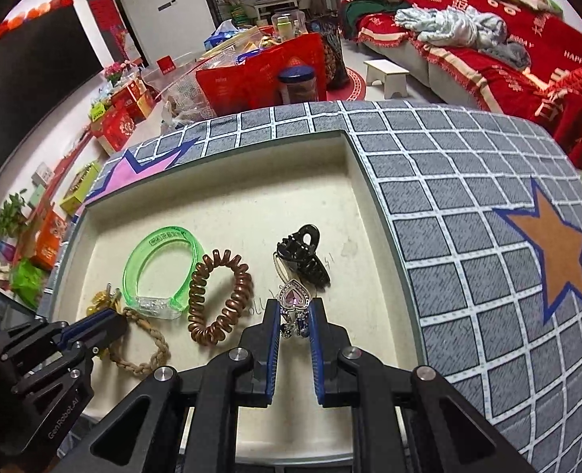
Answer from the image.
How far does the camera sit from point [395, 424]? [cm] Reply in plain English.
Depth: 4.3 cm.
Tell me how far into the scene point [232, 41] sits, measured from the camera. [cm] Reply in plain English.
66.5 cm or so.
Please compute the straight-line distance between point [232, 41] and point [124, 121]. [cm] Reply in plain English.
I get 167.1 cm.
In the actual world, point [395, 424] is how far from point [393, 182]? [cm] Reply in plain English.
~18.2 cm
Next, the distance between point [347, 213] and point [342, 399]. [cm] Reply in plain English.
Close to 13.5 cm.
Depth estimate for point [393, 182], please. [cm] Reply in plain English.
The camera is 18.9 cm from point [393, 182].
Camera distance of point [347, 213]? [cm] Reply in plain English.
I'd estimate 17.7 cm.
